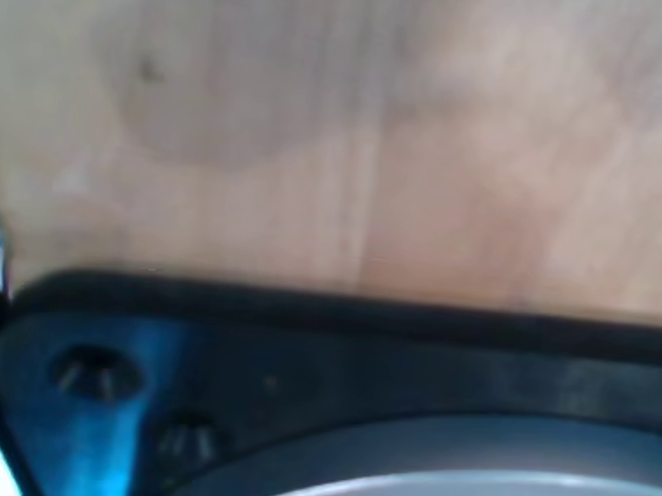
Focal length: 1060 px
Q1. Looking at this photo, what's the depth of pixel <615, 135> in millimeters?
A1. 113 millimeters

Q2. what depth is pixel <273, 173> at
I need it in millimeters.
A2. 120 millimeters

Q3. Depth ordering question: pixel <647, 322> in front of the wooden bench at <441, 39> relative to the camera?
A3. no

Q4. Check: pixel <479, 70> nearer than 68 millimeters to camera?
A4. no

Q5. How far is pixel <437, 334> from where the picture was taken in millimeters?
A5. 136 millimeters

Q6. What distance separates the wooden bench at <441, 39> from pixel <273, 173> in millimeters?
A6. 26 millimeters

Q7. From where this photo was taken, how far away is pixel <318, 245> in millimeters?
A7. 129 millimeters

